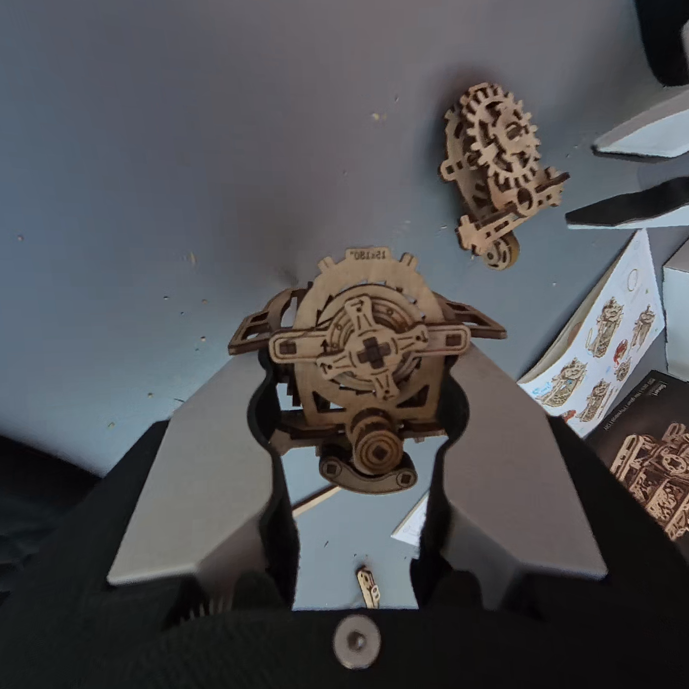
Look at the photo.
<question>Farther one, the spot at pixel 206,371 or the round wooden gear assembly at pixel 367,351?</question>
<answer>the spot at pixel 206,371</answer>
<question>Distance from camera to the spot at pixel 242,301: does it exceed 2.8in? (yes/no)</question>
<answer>yes</answer>
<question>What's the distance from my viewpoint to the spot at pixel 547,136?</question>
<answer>around 21.8cm</answer>
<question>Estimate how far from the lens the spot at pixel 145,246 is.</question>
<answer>around 15.1cm</answer>
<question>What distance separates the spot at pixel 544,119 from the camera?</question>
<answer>around 21.3cm</answer>
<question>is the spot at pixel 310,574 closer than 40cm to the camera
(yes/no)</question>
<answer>yes</answer>
